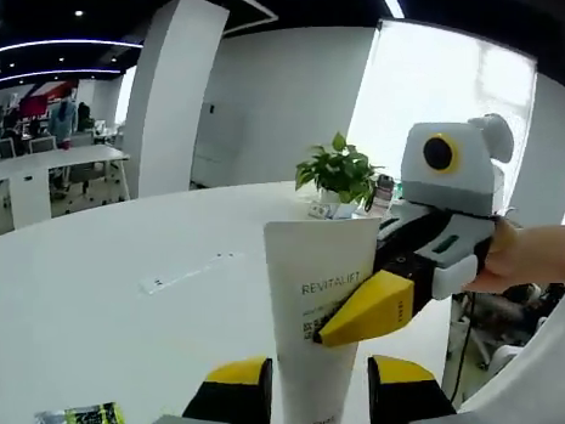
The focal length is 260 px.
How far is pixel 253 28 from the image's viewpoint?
296.5cm

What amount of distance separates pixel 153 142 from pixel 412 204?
277.5cm

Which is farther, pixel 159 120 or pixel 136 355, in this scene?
pixel 159 120

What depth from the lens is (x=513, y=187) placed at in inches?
62.90

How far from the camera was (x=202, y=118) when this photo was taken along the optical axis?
11.897 feet

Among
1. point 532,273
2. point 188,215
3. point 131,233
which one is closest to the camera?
point 532,273

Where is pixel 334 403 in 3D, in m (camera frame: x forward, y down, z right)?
(0.127, 0.120, 0.030)

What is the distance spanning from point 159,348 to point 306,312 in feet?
1.189

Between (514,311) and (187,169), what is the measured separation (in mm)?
3343

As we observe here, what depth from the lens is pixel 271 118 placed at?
2.969m

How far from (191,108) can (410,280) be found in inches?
117.43

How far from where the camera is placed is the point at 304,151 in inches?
109.46

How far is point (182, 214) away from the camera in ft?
2.950

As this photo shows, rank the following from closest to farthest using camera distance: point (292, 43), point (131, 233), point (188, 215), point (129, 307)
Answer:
point (129, 307)
point (131, 233)
point (188, 215)
point (292, 43)

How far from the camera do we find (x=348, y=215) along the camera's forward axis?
0.987 metres

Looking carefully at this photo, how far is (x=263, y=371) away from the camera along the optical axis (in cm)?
8.9

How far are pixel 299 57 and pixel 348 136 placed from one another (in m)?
1.190

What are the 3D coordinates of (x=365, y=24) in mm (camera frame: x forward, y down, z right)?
(2171, -2098, 800)

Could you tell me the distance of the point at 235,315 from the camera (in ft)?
1.505

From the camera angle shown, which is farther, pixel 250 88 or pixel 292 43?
pixel 250 88

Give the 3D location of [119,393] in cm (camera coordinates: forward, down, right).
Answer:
(24.0, 23.9, -24.4)

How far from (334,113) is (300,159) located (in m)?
0.636
